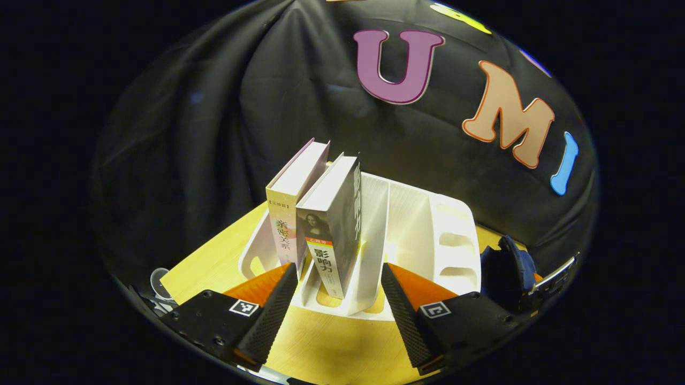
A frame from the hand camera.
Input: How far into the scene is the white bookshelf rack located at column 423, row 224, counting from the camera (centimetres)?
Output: Roughly 29.3cm
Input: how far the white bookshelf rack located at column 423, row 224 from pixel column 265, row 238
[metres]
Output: Roughly 0.279m
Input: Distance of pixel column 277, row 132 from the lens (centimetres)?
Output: Roughly 55.4cm
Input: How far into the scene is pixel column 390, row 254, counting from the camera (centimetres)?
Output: Roughly 39.3cm
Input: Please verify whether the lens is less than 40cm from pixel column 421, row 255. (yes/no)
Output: Yes
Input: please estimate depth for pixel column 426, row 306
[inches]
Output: Roughly 2.6in
